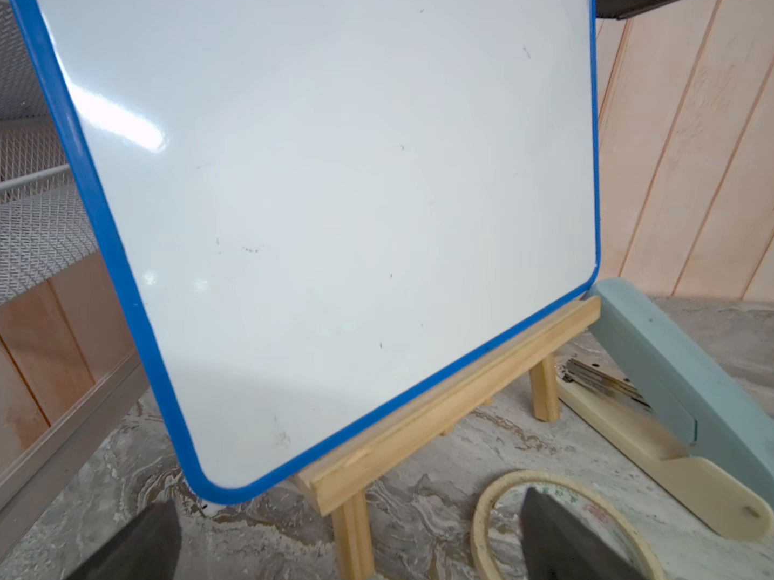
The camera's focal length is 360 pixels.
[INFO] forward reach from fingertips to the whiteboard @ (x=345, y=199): 9.1 cm
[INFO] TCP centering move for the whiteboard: left by 0.2 cm / up by 5.7 cm
